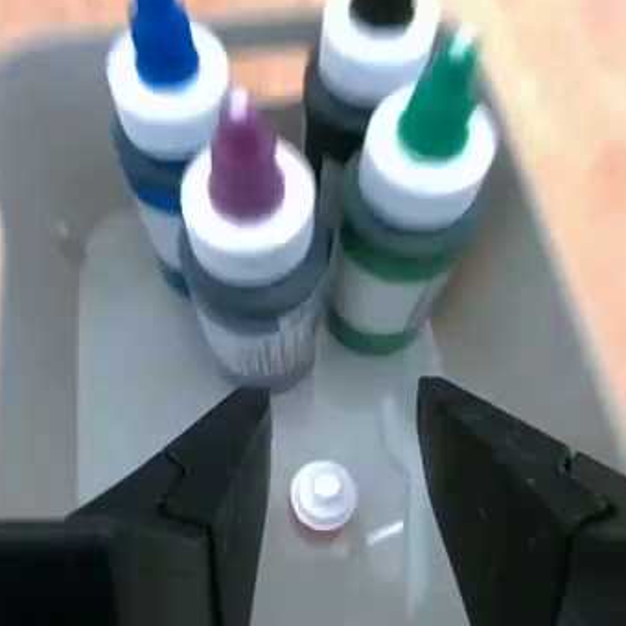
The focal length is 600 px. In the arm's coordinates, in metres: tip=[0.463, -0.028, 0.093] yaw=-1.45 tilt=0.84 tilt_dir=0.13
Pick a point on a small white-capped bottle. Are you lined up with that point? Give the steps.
Small white-capped bottle: at (323, 498)
Where the gripper would land, going straight down: (326, 481)
Gap right in the image ≈ -0.001 m
Gap up in the image ≈ -0.005 m
Image right, in the arm's axes = (cos(yaw), sin(yaw)) = (cos(-1.45), sin(-1.45)) = (0.121, -0.993)
Image up, in the arm's axes = (-sin(yaw), cos(yaw)) = (0.993, 0.121)
Move = gap right * image right + gap up * image up = -0.001 * (0.121, -0.993) + (-0.005) * (0.993, 0.121) = (-0.005, 0.000) m
New position = tip + move = (0.463, -0.028) + (-0.005, 0.000) = (0.458, -0.028) m
Distance to move = sqrt((-0.005)^2 + 0.000^2) = 0.005 m
Lined up (within 0.02 m)? 0.005 < 0.02, so yes
